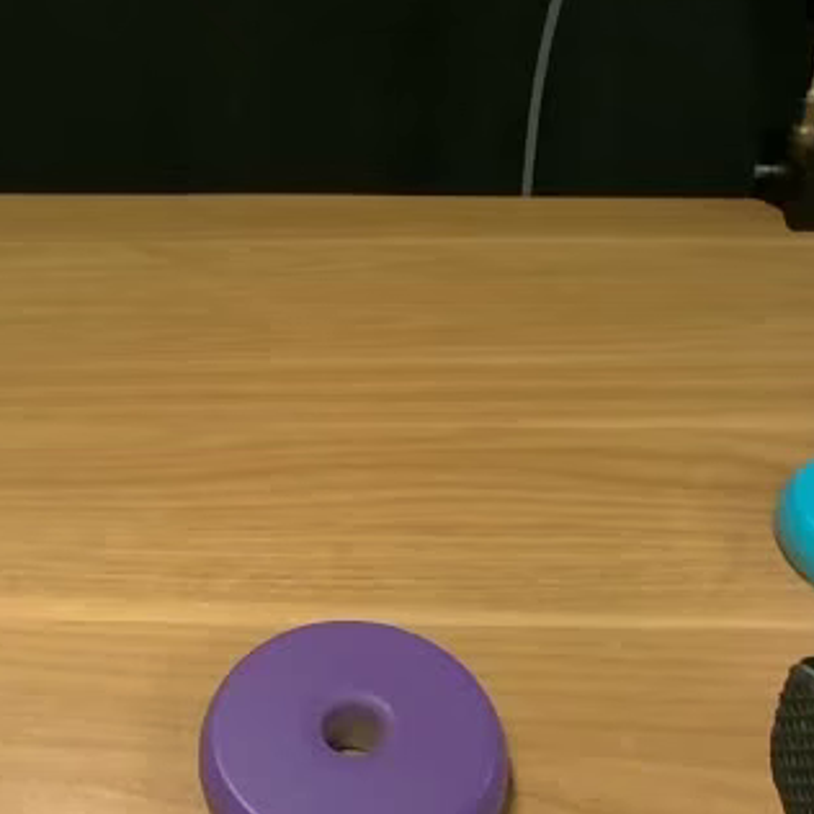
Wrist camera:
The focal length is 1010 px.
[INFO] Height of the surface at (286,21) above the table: 85 millimeters
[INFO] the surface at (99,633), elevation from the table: 0 millimeters
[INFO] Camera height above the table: 225 millimeters
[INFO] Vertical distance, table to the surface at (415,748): 19 millimeters
